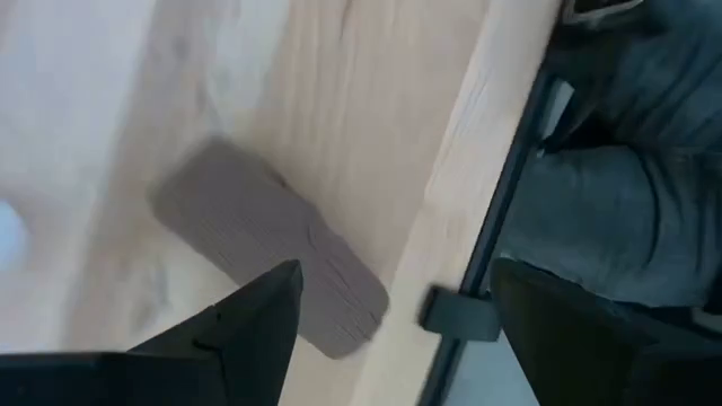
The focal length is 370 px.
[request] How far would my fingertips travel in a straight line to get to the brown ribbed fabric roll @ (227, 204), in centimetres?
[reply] Something like 8.7 centimetres.
